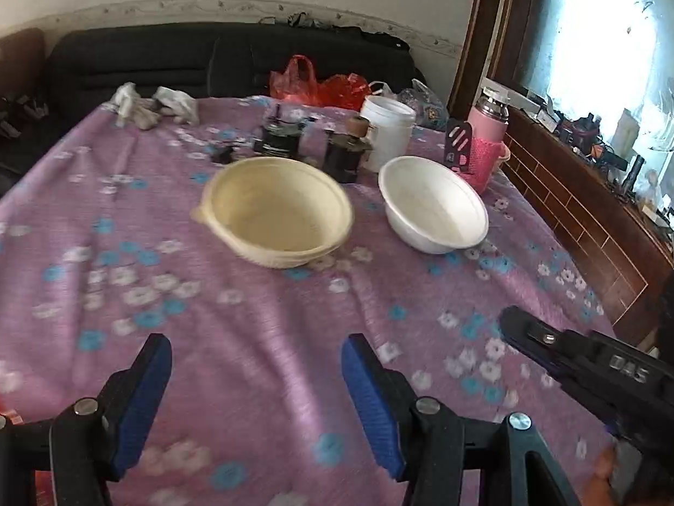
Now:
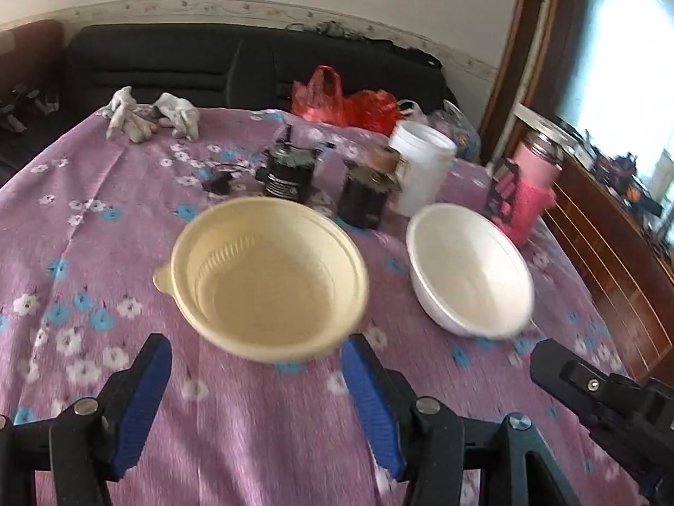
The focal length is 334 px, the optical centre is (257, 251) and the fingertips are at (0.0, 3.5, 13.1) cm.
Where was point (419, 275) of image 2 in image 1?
[392, 207]
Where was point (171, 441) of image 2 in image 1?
[217, 333]
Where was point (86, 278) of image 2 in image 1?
[127, 230]
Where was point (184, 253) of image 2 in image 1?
[212, 197]
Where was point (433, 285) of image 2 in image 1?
[405, 215]
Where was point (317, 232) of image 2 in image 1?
[310, 180]
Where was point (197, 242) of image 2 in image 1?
[220, 190]
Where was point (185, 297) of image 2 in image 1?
[219, 224]
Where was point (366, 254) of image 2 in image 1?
[349, 195]
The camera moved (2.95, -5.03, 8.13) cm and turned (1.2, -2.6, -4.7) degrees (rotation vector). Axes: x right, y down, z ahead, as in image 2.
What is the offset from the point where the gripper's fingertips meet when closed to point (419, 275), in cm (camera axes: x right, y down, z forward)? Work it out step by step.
Match in image 1: (392, 207)
Lens distortion: too large to triangulate
Estimated depth ≈ 25.0 cm
Right of the camera ≈ 13.2 cm
Down from the camera ≈ 1.9 cm
Offset = (right, down, depth) - fingertips = (13.2, 1.9, 25.0) - (0.0, 3.5, 13.1) = (13.2, -1.6, 11.9) cm
Between the fingers? no
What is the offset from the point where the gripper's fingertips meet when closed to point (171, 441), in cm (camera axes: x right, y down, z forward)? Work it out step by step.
Match in image 1: (217, 333)
Lens distortion: too large to triangulate
Estimated depth ≈ 18.2 cm
Right of the camera ≈ -5.4 cm
Down from the camera ≈ 12.0 cm
Offset = (right, down, depth) - fingertips = (-5.4, 12.0, 18.2) - (0.0, 3.5, 13.1) = (-5.4, 8.5, 5.1) cm
Between the fingers? no
